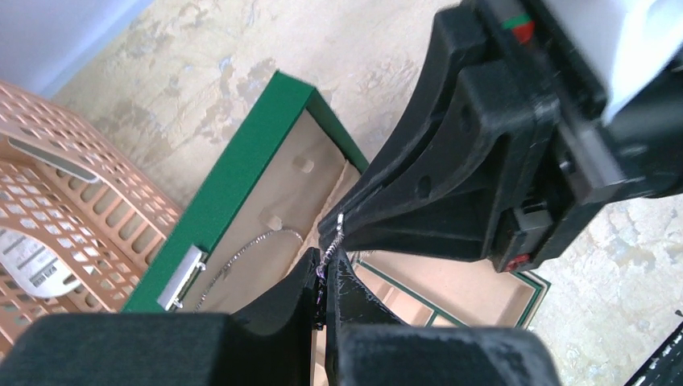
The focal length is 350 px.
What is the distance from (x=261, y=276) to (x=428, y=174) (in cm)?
17.9

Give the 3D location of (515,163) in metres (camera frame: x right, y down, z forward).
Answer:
(0.046, -0.009, 0.095)

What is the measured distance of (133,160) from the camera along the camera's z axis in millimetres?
419

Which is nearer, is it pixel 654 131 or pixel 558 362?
pixel 654 131

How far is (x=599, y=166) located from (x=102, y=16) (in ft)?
1.882

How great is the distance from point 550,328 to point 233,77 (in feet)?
1.491

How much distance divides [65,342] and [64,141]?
0.392 metres

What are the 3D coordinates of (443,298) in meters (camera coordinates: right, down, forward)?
(0.091, 0.097, 0.326)

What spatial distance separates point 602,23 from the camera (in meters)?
0.074

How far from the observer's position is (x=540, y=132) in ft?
0.276

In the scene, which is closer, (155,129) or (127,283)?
(127,283)

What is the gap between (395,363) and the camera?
0.100 feet

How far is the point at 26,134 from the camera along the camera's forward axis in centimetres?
28.4

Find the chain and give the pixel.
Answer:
(329, 252)

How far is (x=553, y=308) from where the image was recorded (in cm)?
35.4

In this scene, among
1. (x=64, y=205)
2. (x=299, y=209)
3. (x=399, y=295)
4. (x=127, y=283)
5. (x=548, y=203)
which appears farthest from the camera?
(x=64, y=205)

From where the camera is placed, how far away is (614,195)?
78 mm

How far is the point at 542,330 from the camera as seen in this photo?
35.2 centimetres
